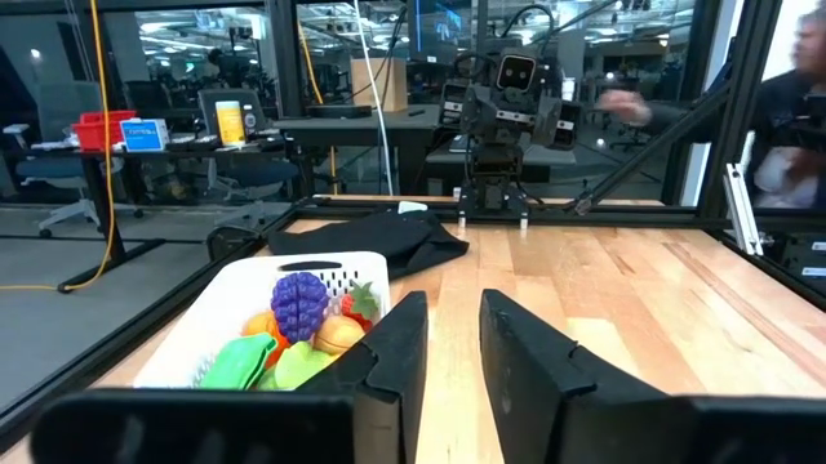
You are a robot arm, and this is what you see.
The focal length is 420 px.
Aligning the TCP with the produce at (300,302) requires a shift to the left.
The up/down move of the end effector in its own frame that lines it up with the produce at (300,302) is 124 mm down.
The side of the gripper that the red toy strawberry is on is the left.
